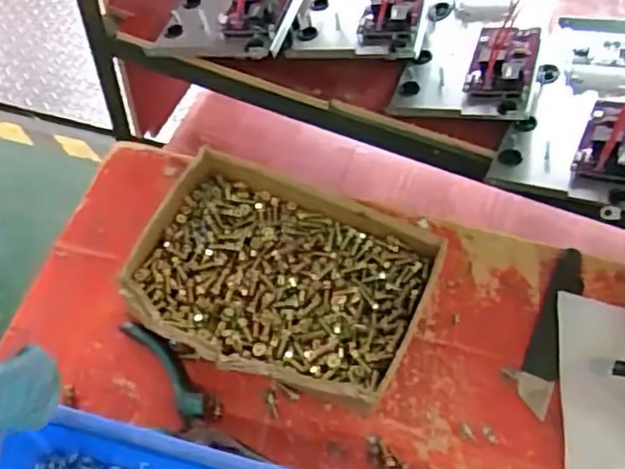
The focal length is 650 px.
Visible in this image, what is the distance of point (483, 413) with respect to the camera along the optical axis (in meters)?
0.478

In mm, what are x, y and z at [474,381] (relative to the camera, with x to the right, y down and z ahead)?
(122, 110, 492)

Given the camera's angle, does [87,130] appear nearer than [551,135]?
No

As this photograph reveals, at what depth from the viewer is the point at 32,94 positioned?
1.611 metres

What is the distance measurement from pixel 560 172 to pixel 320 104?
0.331 metres

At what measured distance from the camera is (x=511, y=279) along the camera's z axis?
540 millimetres

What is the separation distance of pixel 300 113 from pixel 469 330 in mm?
517

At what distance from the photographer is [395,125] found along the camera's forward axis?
0.896 metres

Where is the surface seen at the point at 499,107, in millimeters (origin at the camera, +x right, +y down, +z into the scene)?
(235, -160, 823)

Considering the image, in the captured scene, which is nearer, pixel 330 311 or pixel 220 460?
pixel 220 460

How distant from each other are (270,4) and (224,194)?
42.2 cm

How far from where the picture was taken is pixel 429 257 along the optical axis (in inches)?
20.04

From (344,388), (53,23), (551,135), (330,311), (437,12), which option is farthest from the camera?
(53,23)

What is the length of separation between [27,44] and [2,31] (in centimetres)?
7.7

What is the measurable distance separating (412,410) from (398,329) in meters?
0.059

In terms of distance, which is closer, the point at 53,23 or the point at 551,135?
the point at 551,135

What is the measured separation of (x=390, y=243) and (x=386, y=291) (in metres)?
0.041

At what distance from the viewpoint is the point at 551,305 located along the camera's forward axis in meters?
0.523

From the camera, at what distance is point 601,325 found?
0.505 metres

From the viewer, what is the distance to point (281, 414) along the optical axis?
468 millimetres

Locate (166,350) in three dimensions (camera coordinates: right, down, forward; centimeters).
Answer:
(-10.6, 8.4, 47.5)

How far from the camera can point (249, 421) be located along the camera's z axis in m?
0.468

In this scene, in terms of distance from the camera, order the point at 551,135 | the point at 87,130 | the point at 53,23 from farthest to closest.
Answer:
the point at 53,23, the point at 87,130, the point at 551,135
